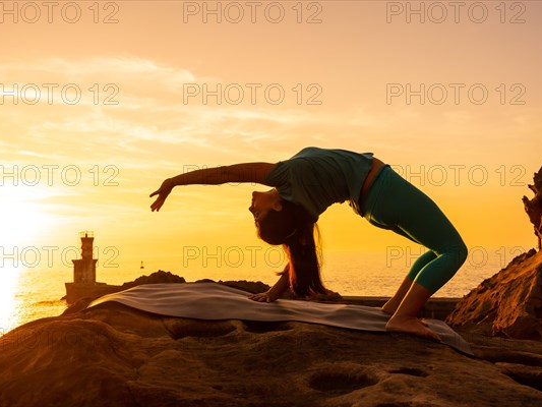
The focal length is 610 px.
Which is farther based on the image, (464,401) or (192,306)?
(192,306)

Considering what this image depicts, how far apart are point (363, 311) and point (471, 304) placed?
4637 millimetres

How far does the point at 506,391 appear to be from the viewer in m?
3.31

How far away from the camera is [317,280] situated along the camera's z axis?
16.4 feet

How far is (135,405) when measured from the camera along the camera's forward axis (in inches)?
114

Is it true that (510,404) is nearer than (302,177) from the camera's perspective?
Yes

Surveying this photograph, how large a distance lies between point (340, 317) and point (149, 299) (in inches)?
62.4

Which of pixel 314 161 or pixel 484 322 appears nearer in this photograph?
pixel 314 161

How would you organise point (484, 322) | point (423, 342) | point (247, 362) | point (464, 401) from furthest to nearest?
point (484, 322)
point (423, 342)
point (247, 362)
point (464, 401)

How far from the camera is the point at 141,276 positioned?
8.43m

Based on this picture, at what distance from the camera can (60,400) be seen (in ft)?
9.55

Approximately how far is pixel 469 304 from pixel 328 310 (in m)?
4.83

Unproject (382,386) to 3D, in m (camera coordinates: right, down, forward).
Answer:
(0.58, 0.95, 3.17)

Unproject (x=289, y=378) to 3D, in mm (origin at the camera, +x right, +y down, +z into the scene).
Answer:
(103, 975, 3424)

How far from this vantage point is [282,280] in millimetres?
5273

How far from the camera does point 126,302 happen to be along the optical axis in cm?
493

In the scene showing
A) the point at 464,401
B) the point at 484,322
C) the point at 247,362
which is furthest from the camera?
the point at 484,322

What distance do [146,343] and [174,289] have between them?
1.79 m

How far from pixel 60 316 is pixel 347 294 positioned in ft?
37.2

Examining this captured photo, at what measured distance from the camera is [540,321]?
6853 mm

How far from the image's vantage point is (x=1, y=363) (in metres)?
3.36

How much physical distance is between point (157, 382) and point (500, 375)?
2.13 m

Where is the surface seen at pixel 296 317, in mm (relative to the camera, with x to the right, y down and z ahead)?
(196, 880, 4712)
